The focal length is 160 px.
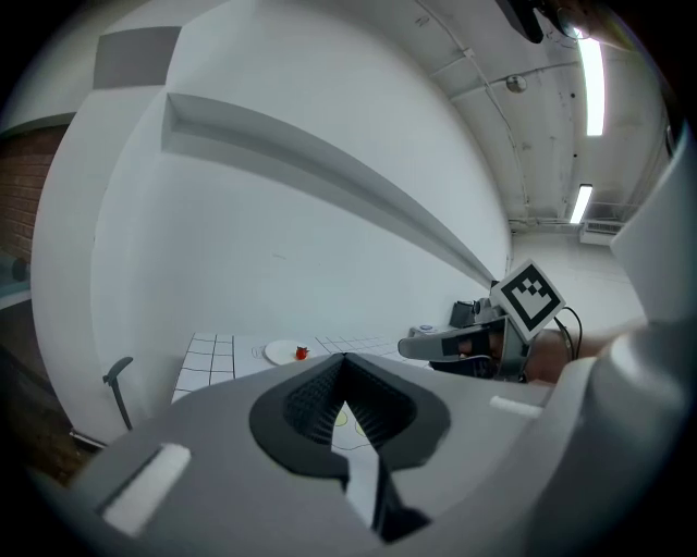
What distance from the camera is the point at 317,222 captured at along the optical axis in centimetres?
66.8

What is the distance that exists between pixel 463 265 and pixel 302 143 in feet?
5.896

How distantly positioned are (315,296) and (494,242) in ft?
8.920

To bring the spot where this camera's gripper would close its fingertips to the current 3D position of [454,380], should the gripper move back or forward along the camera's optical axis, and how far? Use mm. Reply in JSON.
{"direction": "back", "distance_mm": 45}

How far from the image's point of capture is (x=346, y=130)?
517 mm

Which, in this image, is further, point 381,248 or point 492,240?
point 492,240

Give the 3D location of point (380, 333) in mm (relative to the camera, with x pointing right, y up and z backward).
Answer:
(199, -343, -955)

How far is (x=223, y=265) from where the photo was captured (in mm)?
500

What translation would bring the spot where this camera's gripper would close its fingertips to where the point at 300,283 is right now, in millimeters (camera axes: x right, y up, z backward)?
(-205, 27, -552)

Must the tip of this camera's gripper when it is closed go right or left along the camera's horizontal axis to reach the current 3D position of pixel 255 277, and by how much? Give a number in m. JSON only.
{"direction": "left", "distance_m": 0.352}

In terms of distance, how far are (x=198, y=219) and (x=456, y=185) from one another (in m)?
1.614

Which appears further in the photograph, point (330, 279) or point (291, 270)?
point (330, 279)

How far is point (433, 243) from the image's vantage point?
1165 millimetres

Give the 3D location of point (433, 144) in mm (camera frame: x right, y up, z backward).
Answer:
(592, 916, -867)

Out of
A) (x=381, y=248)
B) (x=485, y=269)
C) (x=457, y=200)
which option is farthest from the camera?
(x=485, y=269)

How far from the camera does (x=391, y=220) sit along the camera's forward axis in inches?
35.16

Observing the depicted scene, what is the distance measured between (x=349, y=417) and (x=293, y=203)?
69.5 cm

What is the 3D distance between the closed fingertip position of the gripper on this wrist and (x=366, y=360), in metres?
0.014

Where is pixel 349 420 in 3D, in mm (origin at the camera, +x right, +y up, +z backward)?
(2, -274, -254)

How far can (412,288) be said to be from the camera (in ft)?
3.517

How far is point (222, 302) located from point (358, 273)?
603mm

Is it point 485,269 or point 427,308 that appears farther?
point 485,269

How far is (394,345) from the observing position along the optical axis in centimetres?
72.7

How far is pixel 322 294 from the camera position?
72.3 centimetres

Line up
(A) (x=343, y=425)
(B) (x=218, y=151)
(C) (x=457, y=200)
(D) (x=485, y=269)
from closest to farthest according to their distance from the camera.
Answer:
(A) (x=343, y=425)
(B) (x=218, y=151)
(C) (x=457, y=200)
(D) (x=485, y=269)

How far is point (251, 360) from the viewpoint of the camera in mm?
357

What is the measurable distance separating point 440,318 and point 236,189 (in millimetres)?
1696
